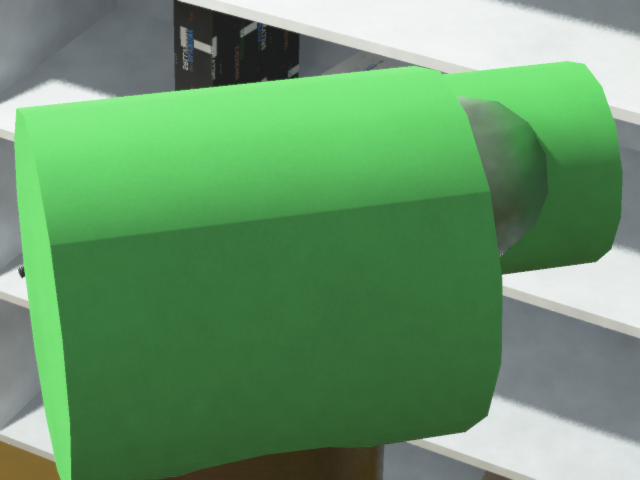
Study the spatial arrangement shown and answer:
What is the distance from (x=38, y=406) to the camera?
2.35 m

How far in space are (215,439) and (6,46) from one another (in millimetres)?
1741

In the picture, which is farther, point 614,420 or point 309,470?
point 614,420

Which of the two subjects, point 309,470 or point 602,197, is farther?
point 602,197

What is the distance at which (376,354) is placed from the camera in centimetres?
37.7

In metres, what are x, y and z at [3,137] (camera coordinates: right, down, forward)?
(-0.352, -0.114, 2.029)

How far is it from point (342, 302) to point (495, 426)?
1634 mm

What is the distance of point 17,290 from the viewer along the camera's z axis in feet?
7.10

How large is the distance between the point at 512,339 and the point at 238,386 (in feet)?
5.77

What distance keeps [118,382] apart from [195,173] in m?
0.04

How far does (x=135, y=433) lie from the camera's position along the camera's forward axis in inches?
14.67

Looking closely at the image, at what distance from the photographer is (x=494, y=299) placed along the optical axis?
380 millimetres

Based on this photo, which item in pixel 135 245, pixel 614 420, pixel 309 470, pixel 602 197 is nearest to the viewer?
pixel 135 245

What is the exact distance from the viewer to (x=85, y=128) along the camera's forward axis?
0.38 m

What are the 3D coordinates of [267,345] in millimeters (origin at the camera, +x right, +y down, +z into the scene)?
(-11, 21, 370)

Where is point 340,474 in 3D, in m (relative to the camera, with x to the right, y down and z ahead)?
(0.005, 0.053, 0.409)

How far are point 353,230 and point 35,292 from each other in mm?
83

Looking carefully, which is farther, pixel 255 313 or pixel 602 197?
pixel 602 197

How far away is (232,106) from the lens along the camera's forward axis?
1.273ft

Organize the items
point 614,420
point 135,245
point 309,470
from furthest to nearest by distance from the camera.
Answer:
point 614,420, point 309,470, point 135,245

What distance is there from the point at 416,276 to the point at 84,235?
0.07 m

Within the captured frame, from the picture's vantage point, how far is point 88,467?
37.7 cm

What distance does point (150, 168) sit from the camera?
0.37m
